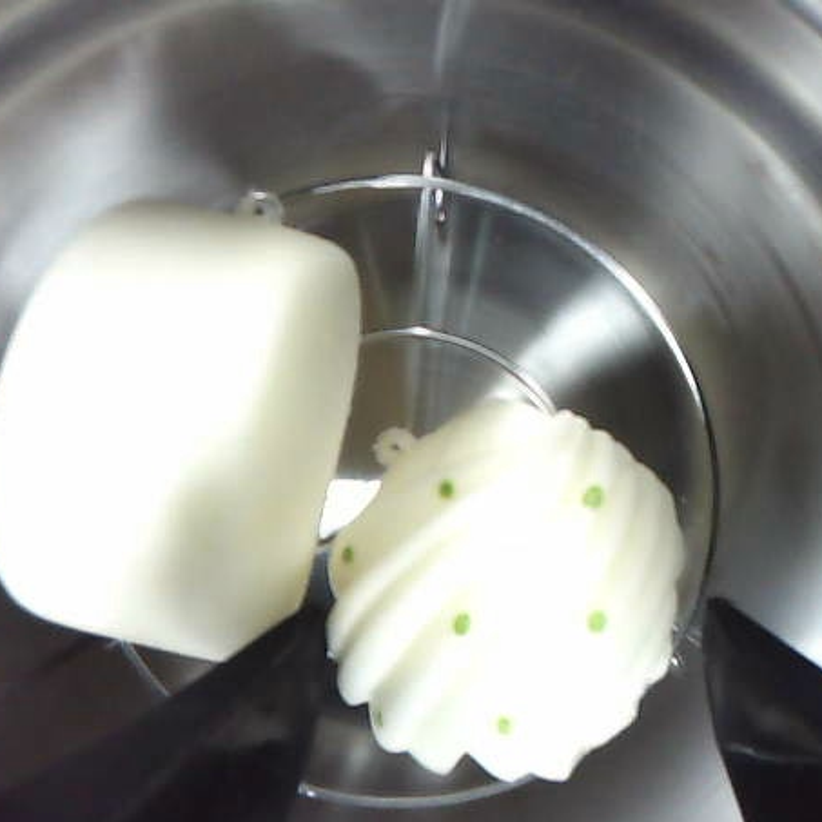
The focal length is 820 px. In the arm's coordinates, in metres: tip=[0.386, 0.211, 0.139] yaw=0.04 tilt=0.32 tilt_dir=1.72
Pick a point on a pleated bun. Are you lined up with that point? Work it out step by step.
Pleated bun: pixel (508, 636)
Spot straight below the gripper: (519, 629)
Error right in the image ≈ -0.002 m
Error up in the image ≈ 0.004 m
Image right, in the arm's axes = (cos(yaw), sin(yaw)) = (cos(0.04), sin(0.04)) = (0.999, 0.040)
Image up, in the arm's axes = (-sin(yaw), cos(yaw)) = (-0.040, 0.999)
Move = error right * image right + error up * image up = -0.002 * (0.999, 0.040) + 0.004 * (-0.040, 0.999) = (-0.002, 0.004) m
New position = tip + move = (0.386, 0.211) + (-0.002, 0.004) = (0.384, 0.215) m
Length of the move = sqrt((-0.002)^2 + 0.004^2) = 0.004 m
Lined up (within 0.02 m)? 0.004 < 0.02, so yes
